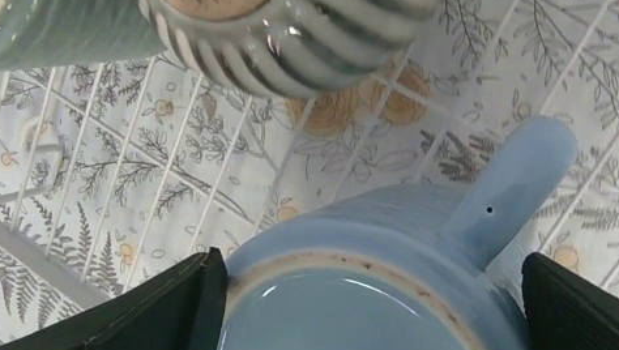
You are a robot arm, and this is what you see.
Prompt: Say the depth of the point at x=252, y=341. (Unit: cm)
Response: around 14.4 cm

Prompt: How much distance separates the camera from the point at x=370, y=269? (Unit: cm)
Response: around 12.2 cm

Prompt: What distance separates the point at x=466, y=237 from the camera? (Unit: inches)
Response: around 5.0 in

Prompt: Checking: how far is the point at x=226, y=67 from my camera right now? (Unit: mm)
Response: around 160 mm

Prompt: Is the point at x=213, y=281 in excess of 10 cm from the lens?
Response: yes

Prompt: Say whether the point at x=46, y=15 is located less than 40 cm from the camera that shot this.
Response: yes

